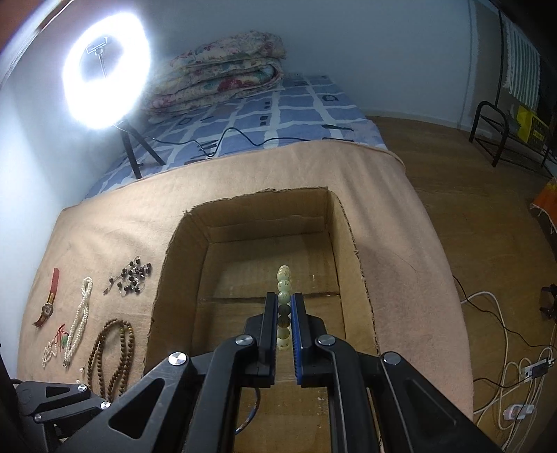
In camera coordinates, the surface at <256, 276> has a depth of 0.229 meters.
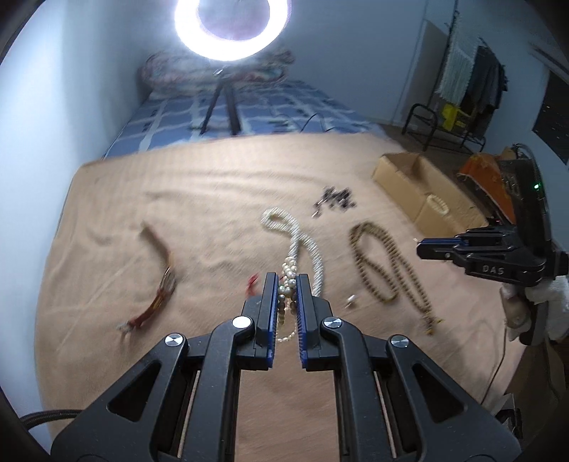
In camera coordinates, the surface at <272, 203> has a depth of 0.365 meters.
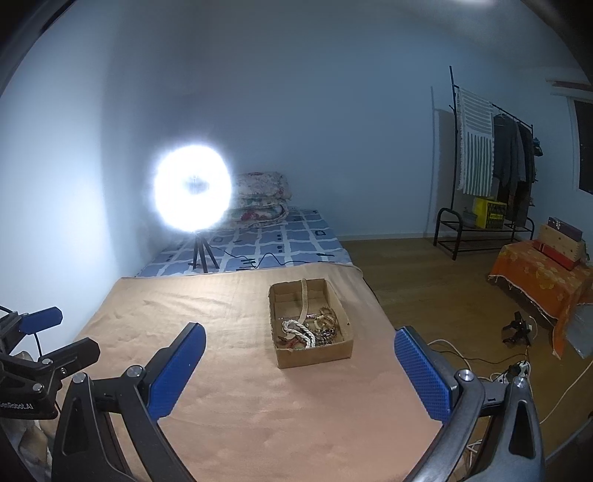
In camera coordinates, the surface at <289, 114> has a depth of 1.556 meters.
